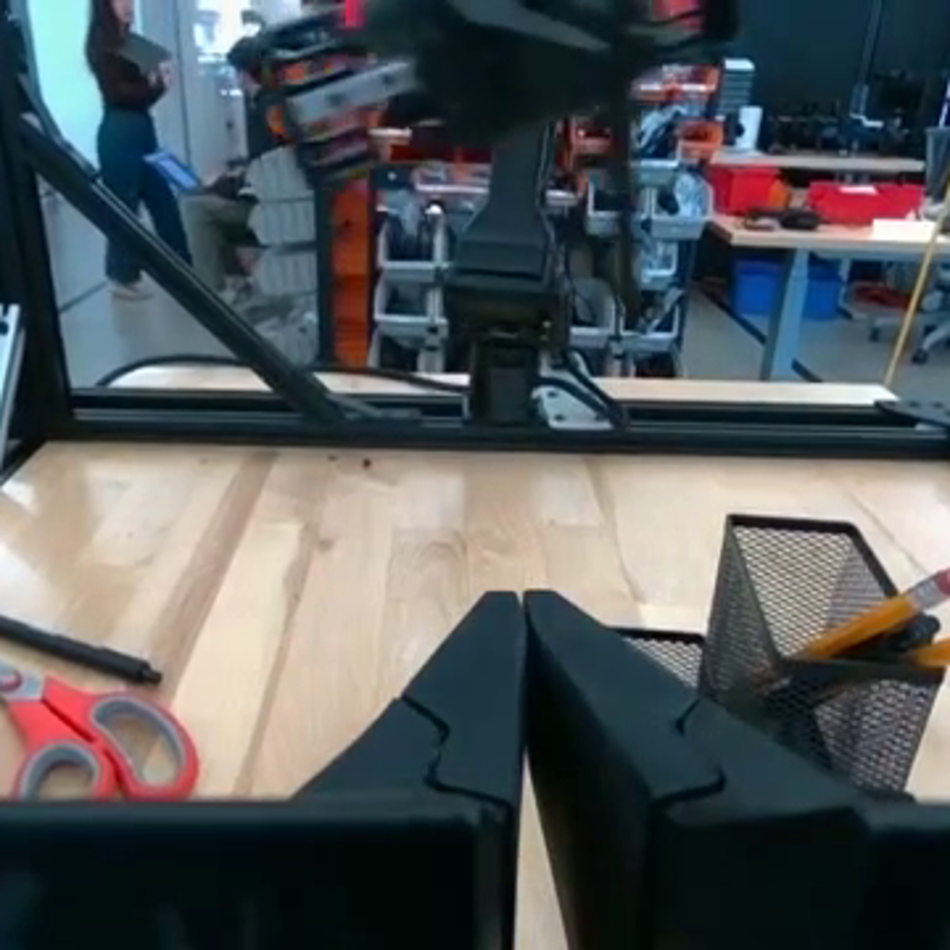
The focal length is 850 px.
The pencil at (866,621) sits 9 inches from the gripper's fingertips.
The black pen is located 14 inches from the end effector's fingertips.
For alignment with the scissors, the direction of travel is left.
Relative to the jaws, the side-to-side position of the pen cup at (803,579) is 5 inches to the right.
To be aimed dead at the scissors, I should move in my camera view down.
Depth-wise, along the approach, the pen cup at (803,579) lies in front of the fingers by 8 inches.
